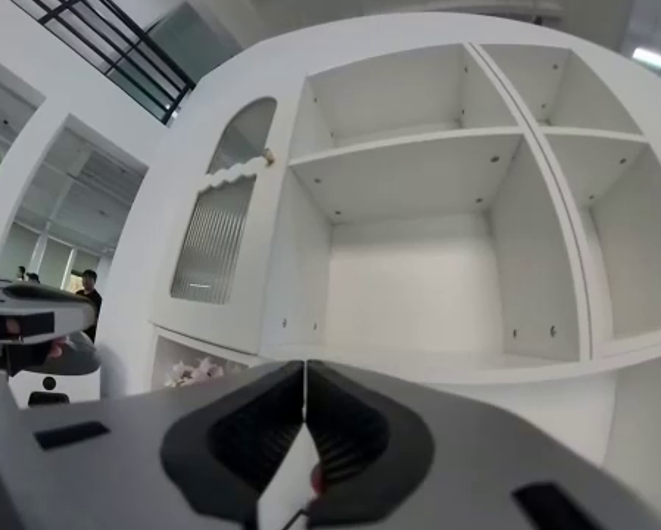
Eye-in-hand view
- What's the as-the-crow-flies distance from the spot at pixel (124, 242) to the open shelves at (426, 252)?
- around 176.7cm
